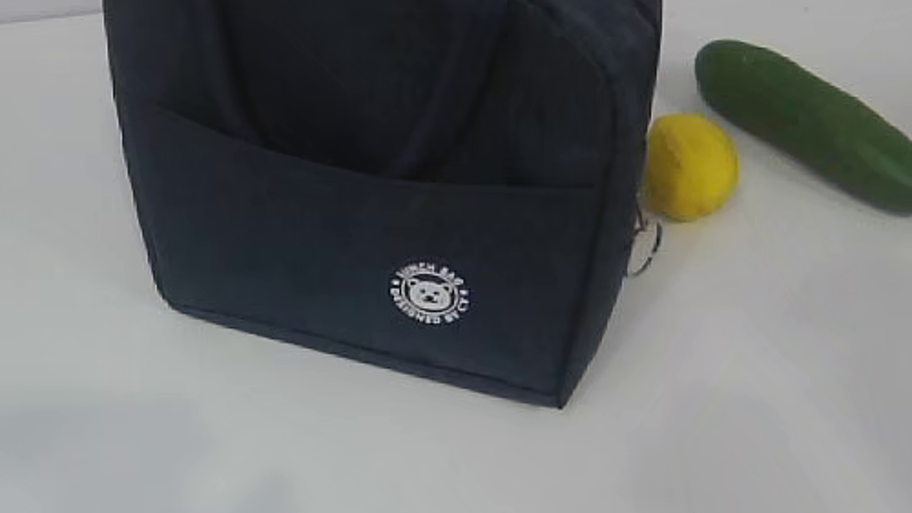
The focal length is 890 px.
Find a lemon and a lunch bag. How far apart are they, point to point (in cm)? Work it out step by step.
Lemon: at (690, 165), depth ≈ 48.4 cm
Lunch bag: at (373, 161), depth ≈ 35.2 cm
Offset in the image plane ≈ 17.1 cm
Depth offset = 48.4 - 35.2 = 13.2 cm
Distance = √(offset in the image plane² + depth offset²) = √(17.1² + 13.2²) = 21.6 cm
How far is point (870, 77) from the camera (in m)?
0.584
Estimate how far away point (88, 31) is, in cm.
63.8
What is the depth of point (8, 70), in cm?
61.0
